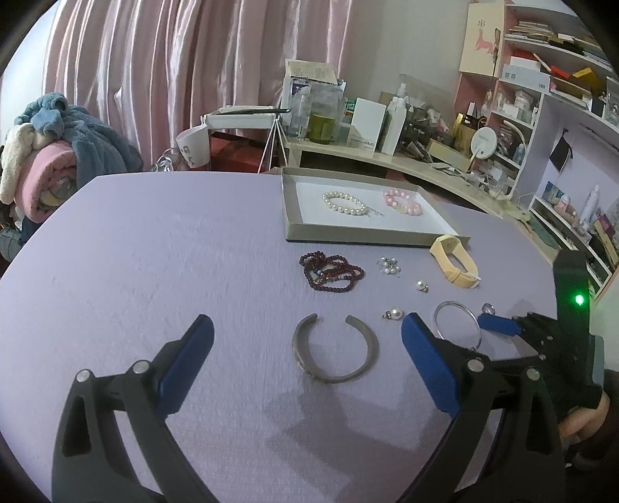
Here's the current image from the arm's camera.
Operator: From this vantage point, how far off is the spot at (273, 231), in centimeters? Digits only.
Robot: 29.8
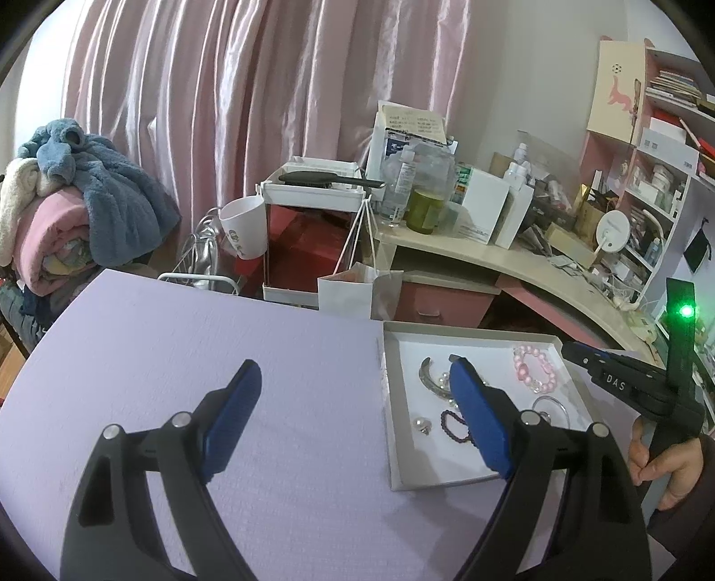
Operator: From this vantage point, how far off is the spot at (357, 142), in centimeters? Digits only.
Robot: 81.8
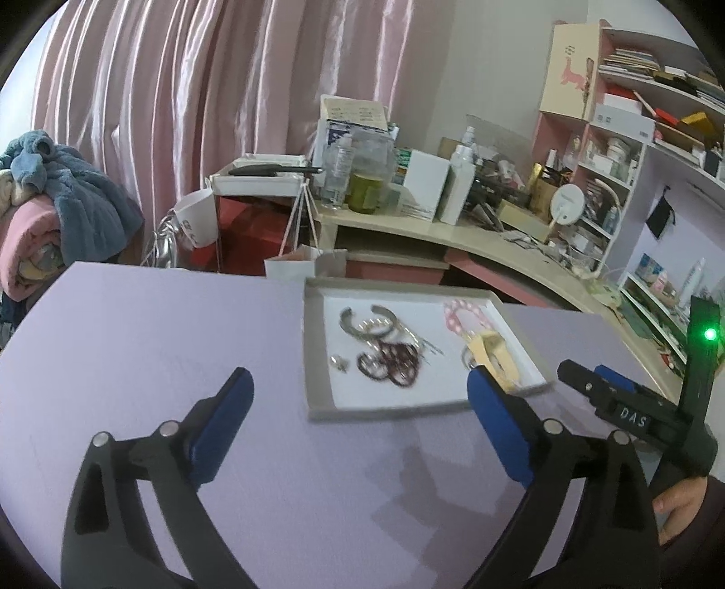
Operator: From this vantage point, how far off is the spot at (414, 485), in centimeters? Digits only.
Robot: 18.9
